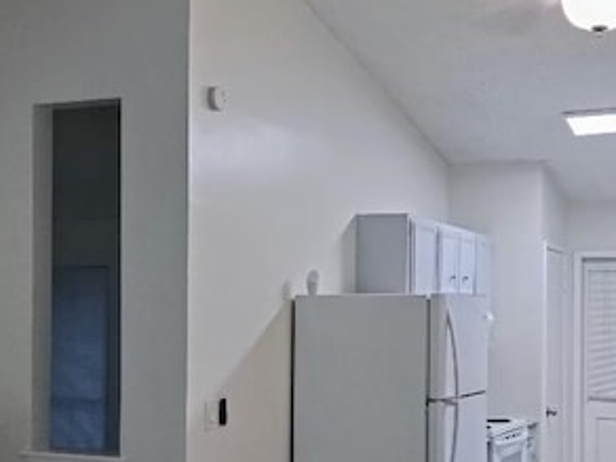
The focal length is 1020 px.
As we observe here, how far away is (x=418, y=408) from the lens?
14.1ft

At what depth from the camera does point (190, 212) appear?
3836mm

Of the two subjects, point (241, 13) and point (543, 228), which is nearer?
point (241, 13)

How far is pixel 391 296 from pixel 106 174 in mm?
1767

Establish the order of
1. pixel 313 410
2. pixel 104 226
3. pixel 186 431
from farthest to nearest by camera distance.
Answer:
pixel 104 226 > pixel 313 410 > pixel 186 431

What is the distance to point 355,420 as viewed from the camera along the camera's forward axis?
4403 mm

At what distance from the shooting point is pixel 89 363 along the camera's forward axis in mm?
5076

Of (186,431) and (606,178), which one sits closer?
(186,431)

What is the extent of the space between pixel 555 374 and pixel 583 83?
2309 mm

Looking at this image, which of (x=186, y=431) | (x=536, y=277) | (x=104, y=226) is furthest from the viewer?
(x=536, y=277)

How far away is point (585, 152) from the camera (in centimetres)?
613

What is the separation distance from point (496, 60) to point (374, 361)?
167 centimetres

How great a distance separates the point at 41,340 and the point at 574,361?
4080mm

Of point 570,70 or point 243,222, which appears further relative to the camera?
point 570,70

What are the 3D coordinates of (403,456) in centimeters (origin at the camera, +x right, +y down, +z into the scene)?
(41, 97, 430)

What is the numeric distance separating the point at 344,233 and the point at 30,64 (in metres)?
1.68

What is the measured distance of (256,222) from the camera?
4269 mm

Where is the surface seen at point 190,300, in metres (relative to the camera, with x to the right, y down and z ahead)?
(-0.43, 0.26, 3.81)

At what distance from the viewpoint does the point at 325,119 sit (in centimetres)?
491

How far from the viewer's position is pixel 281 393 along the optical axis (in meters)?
4.45

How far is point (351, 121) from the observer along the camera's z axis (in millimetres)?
5165

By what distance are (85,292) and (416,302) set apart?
70.0 inches

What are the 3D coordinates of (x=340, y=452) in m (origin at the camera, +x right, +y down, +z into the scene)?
(0.14, 0.97, 4.40)
